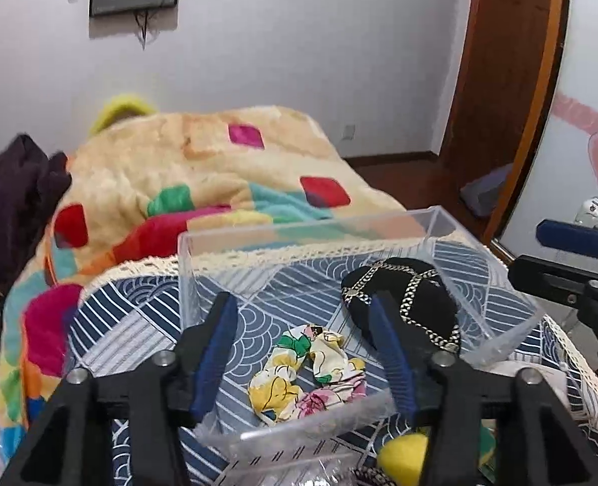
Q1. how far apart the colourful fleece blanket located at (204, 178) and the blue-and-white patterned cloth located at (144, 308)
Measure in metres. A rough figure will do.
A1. Looks like 0.4 m.

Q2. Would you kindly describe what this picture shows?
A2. A robot's or hand-held gripper's dark fingers are over a clear plastic box holding a floral scrunchie and a black item with chain-like trim, on a blue-and-white patterned cloth with a colourful blanket behind it.

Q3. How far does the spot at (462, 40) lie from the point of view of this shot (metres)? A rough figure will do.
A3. The camera is 1.6 m from the spot at (462, 40).

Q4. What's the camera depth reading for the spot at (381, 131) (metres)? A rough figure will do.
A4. About 1.9 m.

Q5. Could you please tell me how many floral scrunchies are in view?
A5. Just one

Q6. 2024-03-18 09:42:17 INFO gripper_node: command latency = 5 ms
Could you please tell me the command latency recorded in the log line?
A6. The recorded command latency is 5 ms.

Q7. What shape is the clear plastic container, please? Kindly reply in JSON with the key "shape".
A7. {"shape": "rectangular"}

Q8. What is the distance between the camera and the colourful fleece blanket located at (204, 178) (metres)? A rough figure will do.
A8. Close to 0.6 m.

